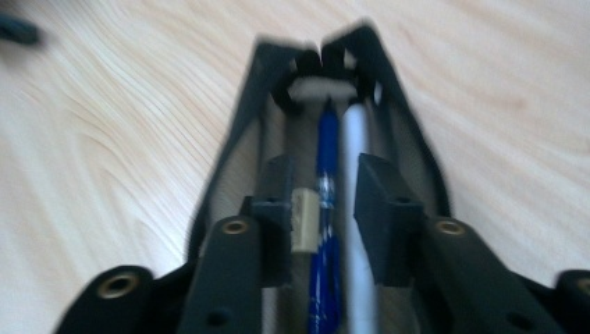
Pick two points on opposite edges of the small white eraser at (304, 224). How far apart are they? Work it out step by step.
Actual span: about 3.3 cm
Edges: (303, 251), (306, 188)
Span in the image = sqrt((306 - 303)^2 + (251 - 188)^2) = 63 px
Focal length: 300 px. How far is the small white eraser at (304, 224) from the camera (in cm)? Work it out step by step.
Depth = focal length * actual span / span in the image = 300 * 3.3 / 63 = 15.7 cm
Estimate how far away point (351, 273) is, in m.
0.151
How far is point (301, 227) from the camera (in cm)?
16.0
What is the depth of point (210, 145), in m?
0.206
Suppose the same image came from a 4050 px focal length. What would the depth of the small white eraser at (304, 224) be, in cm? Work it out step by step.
Depth = focal length * actual span / span in the image = 4050 * 3.3 / 63 = 212.1 cm
